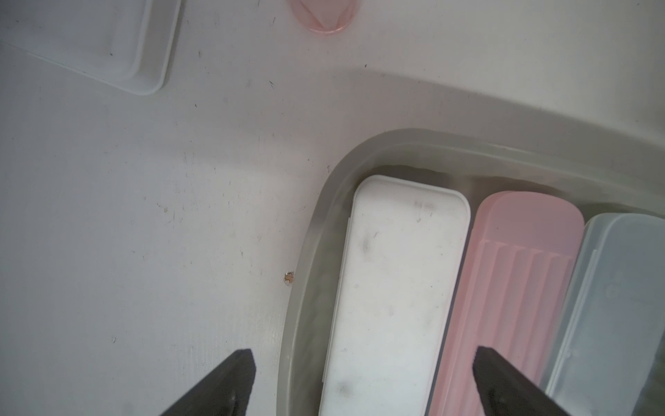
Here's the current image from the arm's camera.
### Distance from the point at (379, 208) to the point at (174, 214)?
a) 177 millimeters
b) 92 millimeters
a) 177 millimeters

### Are the camera and the point at (100, 242) separated by more than 100 millimeters?
a) No
b) Yes
b) Yes

### Which is nearer to us in this shot, the point at (174, 214) or the point at (304, 346)?
a) the point at (304, 346)
b) the point at (174, 214)
a) the point at (304, 346)

